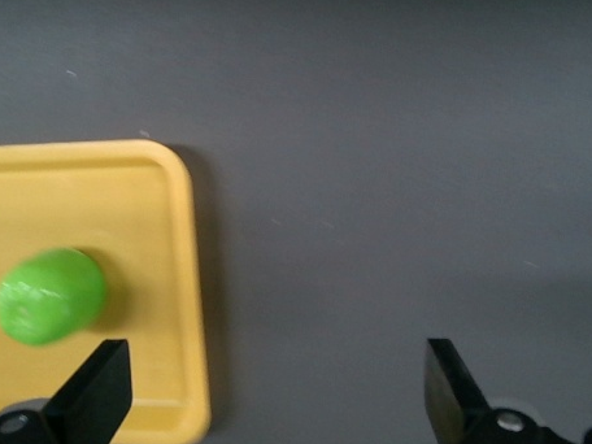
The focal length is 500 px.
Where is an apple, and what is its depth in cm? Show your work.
Location: (48, 295)
Endpoints: (32, 257), (67, 335)
Span in pixels = √((67 - 32)² + (335 - 257)²) = 85 px
True span ≈ 6.9 cm
Depth = focal length × true span / span in pixels = 500 × 6.9 / 85 = 40.6 cm
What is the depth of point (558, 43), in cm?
37.9
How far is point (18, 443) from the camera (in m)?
0.099
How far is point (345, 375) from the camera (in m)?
0.432
